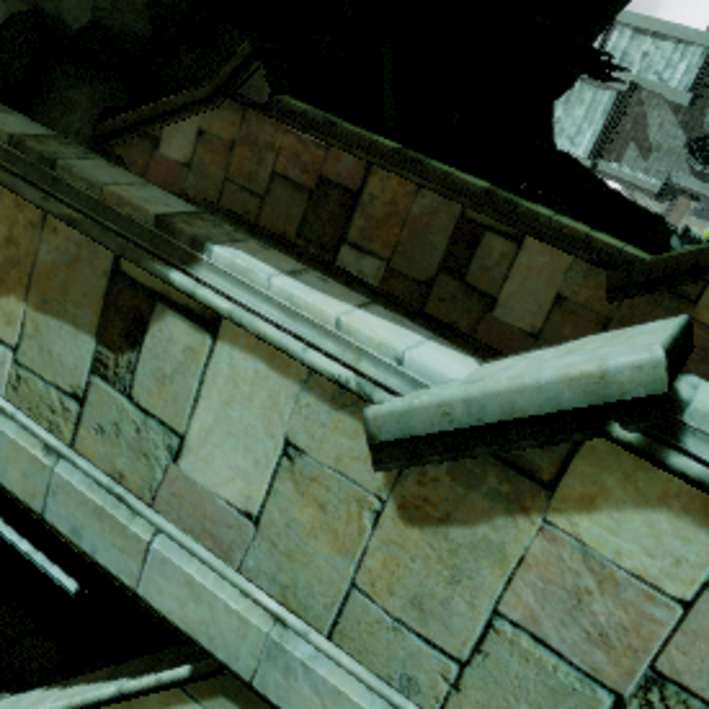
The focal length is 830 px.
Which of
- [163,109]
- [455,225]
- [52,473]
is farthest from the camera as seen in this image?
[163,109]

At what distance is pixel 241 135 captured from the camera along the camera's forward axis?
1094cm

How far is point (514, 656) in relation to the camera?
159 inches

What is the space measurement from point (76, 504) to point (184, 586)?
0.93 metres

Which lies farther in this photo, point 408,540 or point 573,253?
point 573,253

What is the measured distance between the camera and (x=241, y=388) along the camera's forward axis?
448 centimetres

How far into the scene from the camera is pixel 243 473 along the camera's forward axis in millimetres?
4586

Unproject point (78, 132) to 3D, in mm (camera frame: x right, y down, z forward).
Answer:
(-4098, -3286, 11899)

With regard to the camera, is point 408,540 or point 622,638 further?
point 408,540

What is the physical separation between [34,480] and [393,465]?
2.62 meters

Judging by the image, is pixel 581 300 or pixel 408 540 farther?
pixel 581 300

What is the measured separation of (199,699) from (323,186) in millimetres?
6923

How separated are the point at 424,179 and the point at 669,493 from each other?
693 centimetres

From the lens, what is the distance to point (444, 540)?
409 cm

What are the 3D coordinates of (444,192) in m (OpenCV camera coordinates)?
(1.03, -1.91, 9.75)

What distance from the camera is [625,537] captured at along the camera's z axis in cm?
369

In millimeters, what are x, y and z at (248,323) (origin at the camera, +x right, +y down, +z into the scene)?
(-560, -164, 4273)

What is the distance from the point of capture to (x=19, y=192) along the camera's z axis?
4859 millimetres

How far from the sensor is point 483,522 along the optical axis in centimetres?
398

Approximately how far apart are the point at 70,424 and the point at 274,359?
1664mm

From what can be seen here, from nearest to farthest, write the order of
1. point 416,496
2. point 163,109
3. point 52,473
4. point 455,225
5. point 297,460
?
point 416,496 < point 297,460 < point 52,473 < point 455,225 < point 163,109

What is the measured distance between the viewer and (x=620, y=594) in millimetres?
3746

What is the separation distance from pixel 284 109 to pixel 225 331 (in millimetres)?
6934
